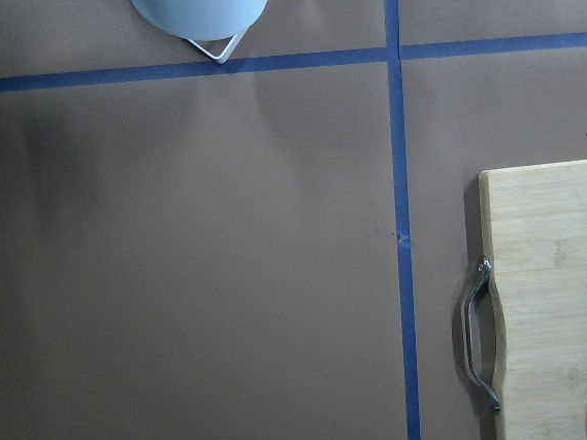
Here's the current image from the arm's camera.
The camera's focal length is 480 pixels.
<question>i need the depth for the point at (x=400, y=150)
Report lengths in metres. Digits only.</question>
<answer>0.345</answer>
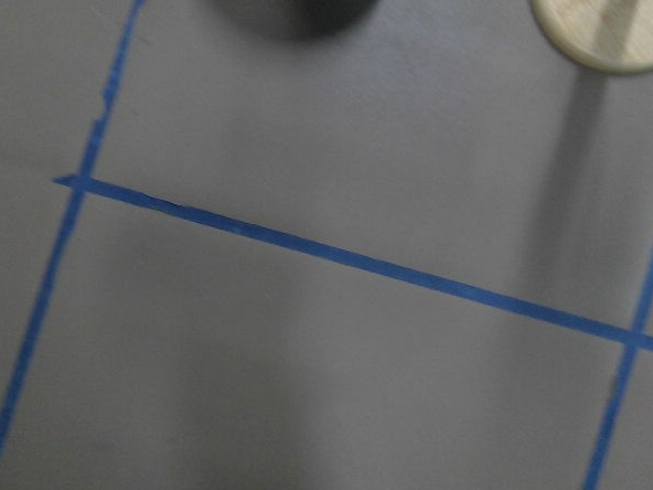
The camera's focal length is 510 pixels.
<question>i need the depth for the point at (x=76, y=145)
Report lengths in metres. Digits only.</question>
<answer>0.356</answer>
